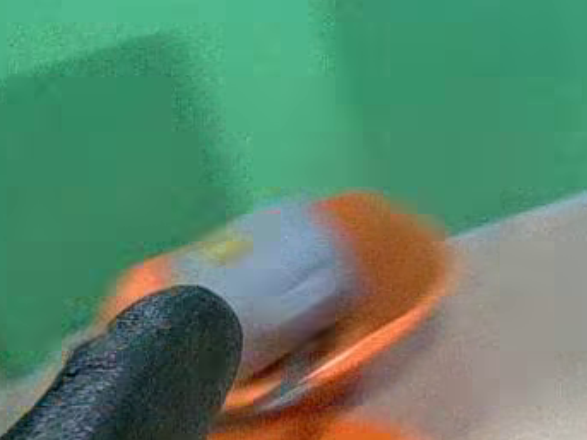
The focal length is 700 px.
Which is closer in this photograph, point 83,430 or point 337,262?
point 83,430

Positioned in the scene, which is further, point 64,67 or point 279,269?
point 64,67

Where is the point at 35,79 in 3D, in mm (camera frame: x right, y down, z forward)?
(-144, -79, 426)

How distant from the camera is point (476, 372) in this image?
0.353 metres

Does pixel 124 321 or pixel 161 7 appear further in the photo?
pixel 161 7

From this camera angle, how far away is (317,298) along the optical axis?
357mm

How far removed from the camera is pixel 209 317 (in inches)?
3.71

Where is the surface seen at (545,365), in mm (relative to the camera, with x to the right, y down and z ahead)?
(129, 75, 342)

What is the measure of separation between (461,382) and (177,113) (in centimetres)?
23.3

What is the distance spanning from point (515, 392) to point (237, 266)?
154mm

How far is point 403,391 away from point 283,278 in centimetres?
8.6

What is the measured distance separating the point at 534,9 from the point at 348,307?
23.2cm

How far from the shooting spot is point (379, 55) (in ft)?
1.456

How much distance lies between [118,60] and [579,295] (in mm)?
301

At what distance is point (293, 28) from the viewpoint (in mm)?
432

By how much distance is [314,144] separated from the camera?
45.8cm

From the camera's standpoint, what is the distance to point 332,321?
378 mm

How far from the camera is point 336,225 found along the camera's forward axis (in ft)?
1.449

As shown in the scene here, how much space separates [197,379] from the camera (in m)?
0.088

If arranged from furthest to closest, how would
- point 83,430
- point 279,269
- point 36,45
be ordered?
point 36,45, point 279,269, point 83,430

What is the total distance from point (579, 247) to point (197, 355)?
1.317ft

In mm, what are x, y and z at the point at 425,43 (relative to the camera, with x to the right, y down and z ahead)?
(84, -112, 445)

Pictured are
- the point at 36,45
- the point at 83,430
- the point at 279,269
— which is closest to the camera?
the point at 83,430
